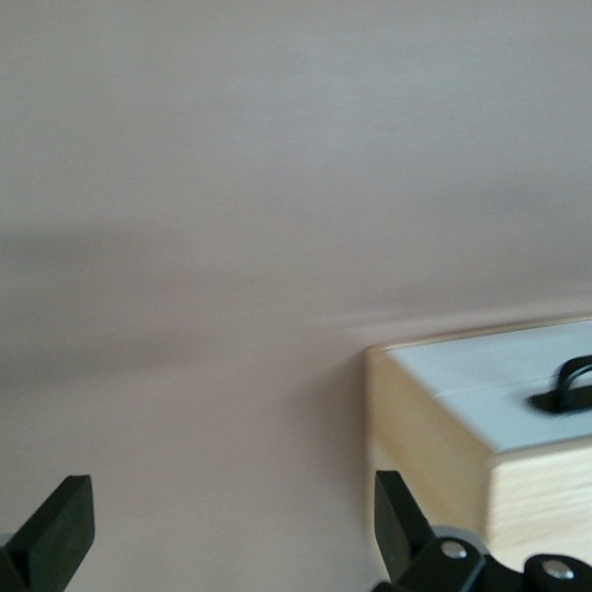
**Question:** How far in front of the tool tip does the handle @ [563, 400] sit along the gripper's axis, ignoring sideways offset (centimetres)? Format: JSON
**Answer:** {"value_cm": 17}

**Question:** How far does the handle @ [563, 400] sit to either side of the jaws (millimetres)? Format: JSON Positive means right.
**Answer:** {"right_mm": 221}

